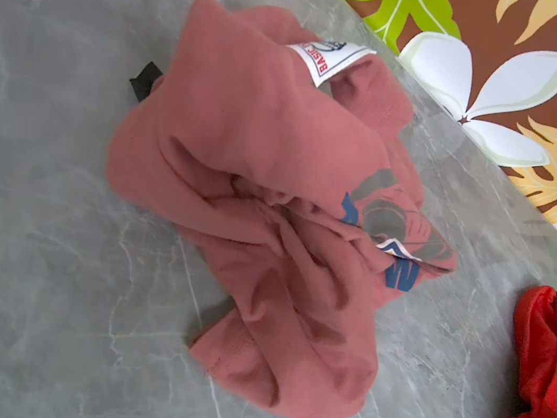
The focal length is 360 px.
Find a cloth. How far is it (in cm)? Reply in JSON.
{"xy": [280, 175], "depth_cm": 15.8}
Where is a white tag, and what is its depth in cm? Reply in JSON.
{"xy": [329, 58], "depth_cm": 18.1}
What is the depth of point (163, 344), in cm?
19.3
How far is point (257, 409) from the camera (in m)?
0.210
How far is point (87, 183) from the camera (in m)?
0.195
